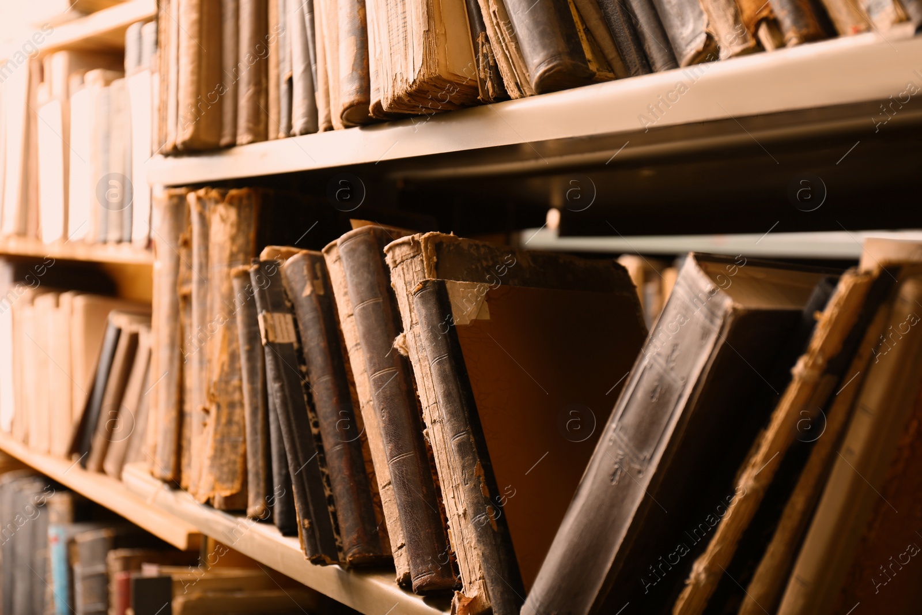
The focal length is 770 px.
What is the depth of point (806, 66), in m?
0.338
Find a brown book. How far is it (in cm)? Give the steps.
Position in the image: (513, 393)
Edge pixels: (505, 610), (513, 250)
Size in the image = sqrt((513 - 505)**2 + (610 - 250)**2) = 360 px
True size ~ 21.8 cm
Distance from the camera = focal length * true size / size in the image = 770 * 21.8 / 360 = 46.6 cm
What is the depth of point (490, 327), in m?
0.474
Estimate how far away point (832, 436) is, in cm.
34.6
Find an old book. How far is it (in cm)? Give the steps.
Position in the image: (434, 407)
Edge pixels: (498, 247), (506, 607)
Size in the image = sqrt((506 - 498)**2 + (607 - 247)**2) = 360 px
True size ~ 21.8 cm
Distance from the camera = focal length * true size / size in the image = 770 * 21.8 / 360 = 46.6 cm
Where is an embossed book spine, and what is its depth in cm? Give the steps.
Position in the image: (335, 407)
Edge pixels: (302, 253), (368, 562)
Size in the image = sqrt((368 - 302)**2 + (562 - 253)**2) = 316 px
True size ~ 22.1 cm
Distance from the camera = focal length * true size / size in the image = 770 * 22.1 / 316 = 53.9 cm
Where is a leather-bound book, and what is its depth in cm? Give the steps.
Position in the image: (396, 408)
Edge pixels: (359, 229), (434, 588)
Size in the image = sqrt((434 - 359)**2 + (588 - 229)**2) = 367 px
True size ~ 23.3 cm
Distance from the camera = focal length * true size / size in the image = 770 * 23.3 / 367 = 48.9 cm
